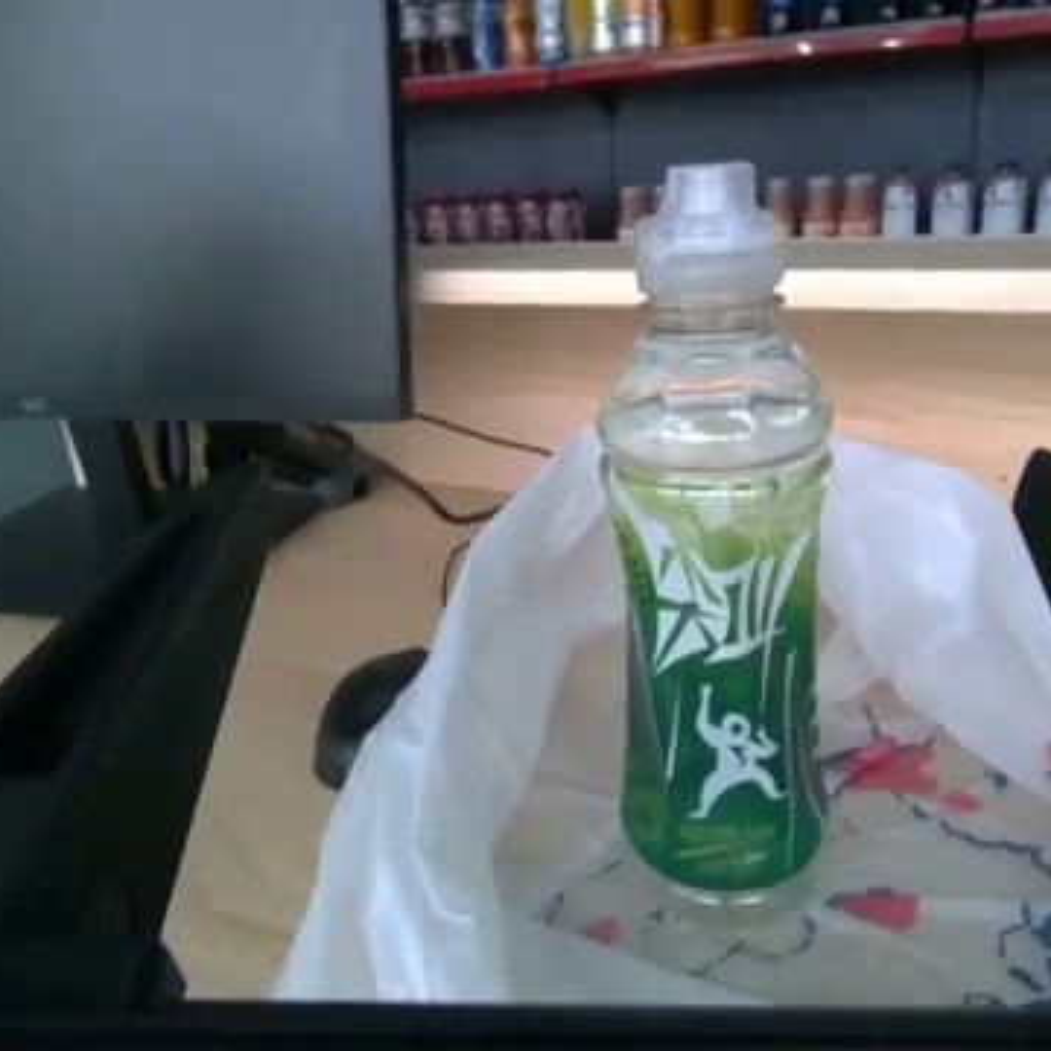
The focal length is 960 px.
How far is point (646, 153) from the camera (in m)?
2.087
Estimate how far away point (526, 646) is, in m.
0.378
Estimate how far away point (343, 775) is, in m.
0.395
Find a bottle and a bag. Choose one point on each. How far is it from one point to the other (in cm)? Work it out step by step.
Bottle: at (713, 424), depth ≈ 23.4 cm
Bag: at (985, 900), depth ≈ 31.7 cm
Gap in the image plane ≈ 18.1 cm
Depth gap = 31.7 - 23.4 = 8.3 cm
Total distance = √(gap in the image plane² + depth gap²) = √(18.1² + 8.3²) = 19.9 cm
